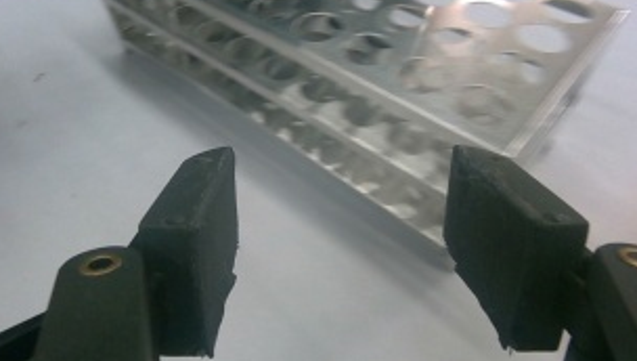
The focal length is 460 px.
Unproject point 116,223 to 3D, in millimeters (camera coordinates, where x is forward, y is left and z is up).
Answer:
(210, 95, -20)

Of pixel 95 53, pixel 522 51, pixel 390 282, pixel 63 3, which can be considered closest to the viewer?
pixel 522 51

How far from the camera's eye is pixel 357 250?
20.0 centimetres

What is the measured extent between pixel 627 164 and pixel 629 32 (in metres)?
0.120

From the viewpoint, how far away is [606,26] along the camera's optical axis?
0.176 m

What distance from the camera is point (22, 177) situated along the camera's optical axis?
22.8 cm

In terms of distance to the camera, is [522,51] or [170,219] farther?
[522,51]

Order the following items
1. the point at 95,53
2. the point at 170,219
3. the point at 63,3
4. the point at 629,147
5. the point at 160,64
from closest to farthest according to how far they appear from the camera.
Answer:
1. the point at 170,219
2. the point at 629,147
3. the point at 160,64
4. the point at 95,53
5. the point at 63,3

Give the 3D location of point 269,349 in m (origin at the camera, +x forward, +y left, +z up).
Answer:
(0.174, 0.019, -0.065)

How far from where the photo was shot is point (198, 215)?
0.078 m

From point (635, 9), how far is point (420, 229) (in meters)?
0.249

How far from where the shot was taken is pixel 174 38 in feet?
0.767

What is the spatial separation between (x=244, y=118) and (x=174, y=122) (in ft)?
0.126

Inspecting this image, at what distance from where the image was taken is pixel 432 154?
0.554ft

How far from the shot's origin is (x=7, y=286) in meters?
0.191

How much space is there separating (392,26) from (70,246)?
0.169 m

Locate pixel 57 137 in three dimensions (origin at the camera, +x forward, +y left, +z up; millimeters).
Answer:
(245, 142, 23)

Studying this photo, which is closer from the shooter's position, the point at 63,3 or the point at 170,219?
the point at 170,219

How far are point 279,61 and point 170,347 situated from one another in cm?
14.5

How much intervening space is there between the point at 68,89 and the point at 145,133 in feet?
0.221

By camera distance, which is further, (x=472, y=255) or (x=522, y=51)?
(x=522, y=51)

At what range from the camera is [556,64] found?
16.1 cm

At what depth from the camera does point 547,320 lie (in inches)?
3.19
